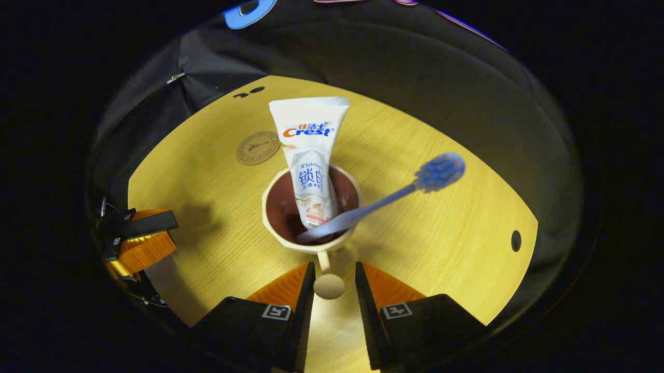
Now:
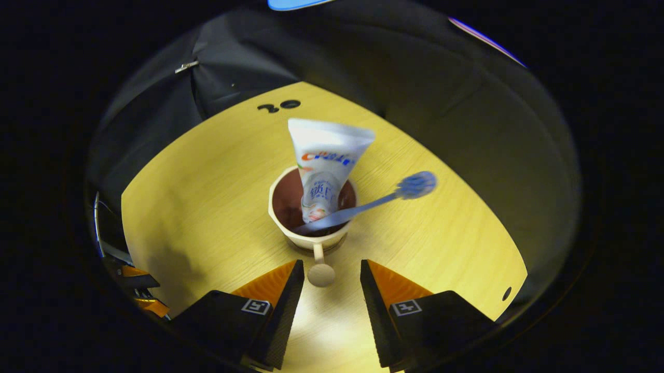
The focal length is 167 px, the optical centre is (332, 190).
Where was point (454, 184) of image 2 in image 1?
[388, 115]
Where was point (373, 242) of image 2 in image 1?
hidden
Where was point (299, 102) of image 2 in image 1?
[263, 87]
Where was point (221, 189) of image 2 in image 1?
[204, 145]
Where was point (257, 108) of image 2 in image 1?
[234, 96]
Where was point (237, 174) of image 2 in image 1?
[216, 135]
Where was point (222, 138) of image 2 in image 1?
[208, 119]
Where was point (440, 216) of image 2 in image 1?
[368, 135]
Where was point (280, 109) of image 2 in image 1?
[249, 94]
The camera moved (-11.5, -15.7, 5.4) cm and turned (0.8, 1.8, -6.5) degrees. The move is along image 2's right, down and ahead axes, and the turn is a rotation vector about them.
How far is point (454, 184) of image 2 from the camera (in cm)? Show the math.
Match in image 1: (388, 115)
Lens distortion: too large to triangulate
Depth ≈ 27.7 cm
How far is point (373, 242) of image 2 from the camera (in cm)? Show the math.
Match in image 1: hidden, so can't triangulate
Depth ≈ 22.2 cm
